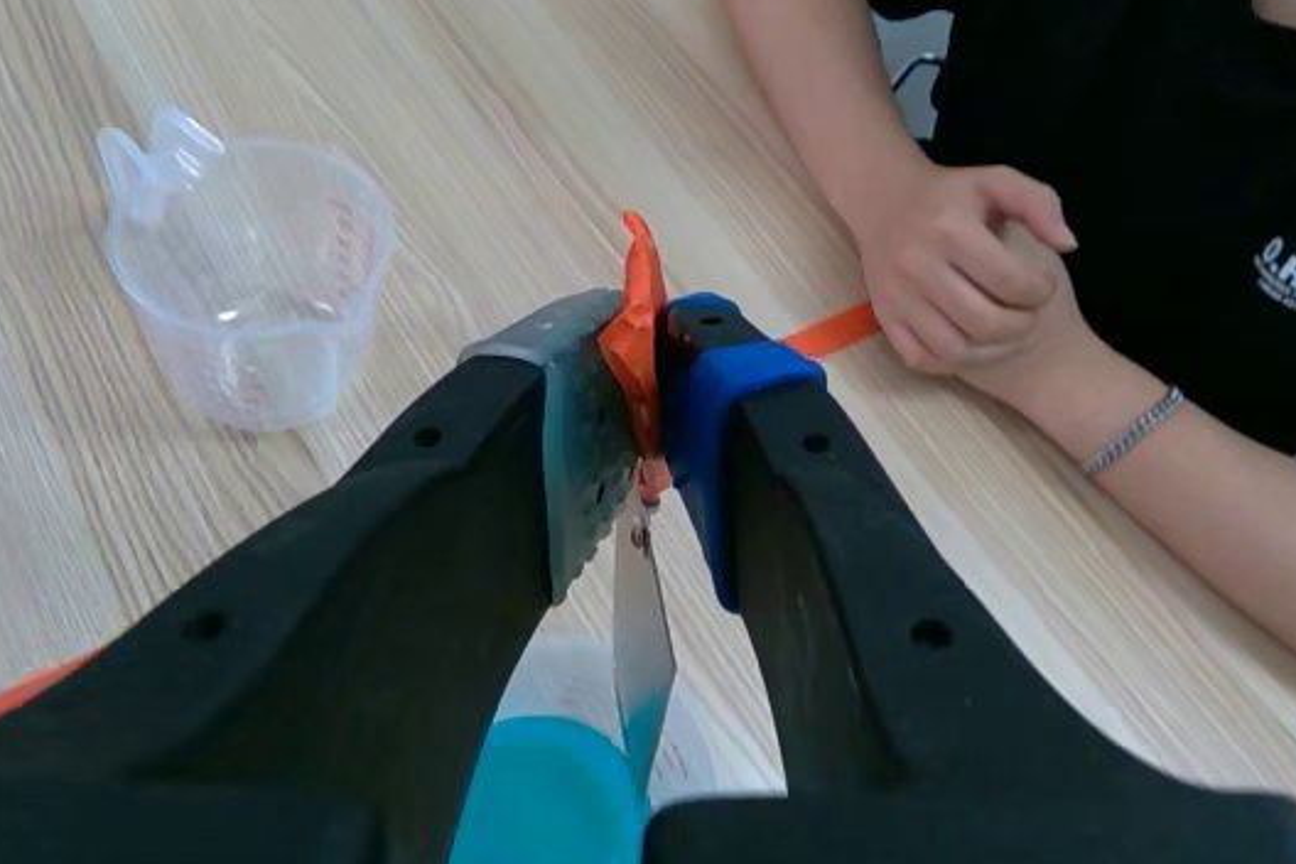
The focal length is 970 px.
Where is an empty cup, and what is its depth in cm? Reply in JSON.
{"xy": [246, 278], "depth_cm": 40.4}
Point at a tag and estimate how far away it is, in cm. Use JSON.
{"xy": [636, 347], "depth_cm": 11.9}
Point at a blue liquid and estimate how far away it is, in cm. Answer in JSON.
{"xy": [546, 816], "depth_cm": 32.0}
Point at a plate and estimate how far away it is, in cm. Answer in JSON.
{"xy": [568, 678], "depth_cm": 36.7}
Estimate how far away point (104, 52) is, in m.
0.477
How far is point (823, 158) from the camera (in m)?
0.572
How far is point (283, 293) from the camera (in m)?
0.416
